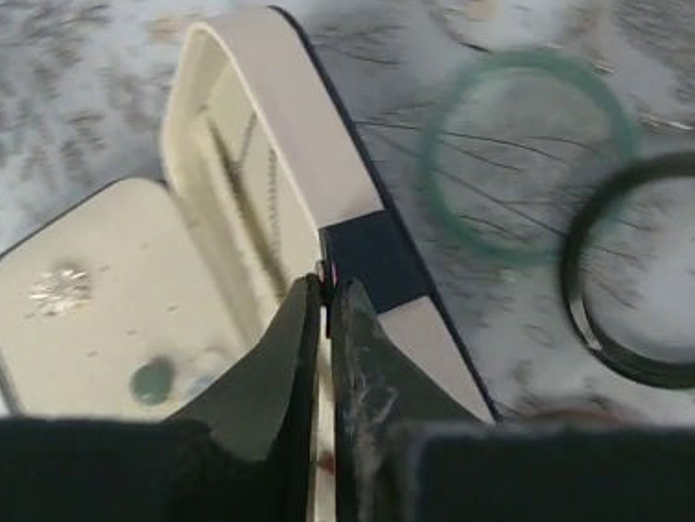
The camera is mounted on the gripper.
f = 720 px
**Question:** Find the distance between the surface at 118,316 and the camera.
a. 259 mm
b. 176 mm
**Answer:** a. 259 mm

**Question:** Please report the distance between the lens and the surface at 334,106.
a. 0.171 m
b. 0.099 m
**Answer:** a. 0.171 m

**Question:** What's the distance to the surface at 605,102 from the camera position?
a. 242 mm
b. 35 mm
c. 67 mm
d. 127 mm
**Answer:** a. 242 mm

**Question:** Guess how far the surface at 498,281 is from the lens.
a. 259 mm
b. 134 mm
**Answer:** a. 259 mm

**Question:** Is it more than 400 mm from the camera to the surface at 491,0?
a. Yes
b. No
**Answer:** b. No

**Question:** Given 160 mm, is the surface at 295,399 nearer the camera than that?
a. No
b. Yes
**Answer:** b. Yes

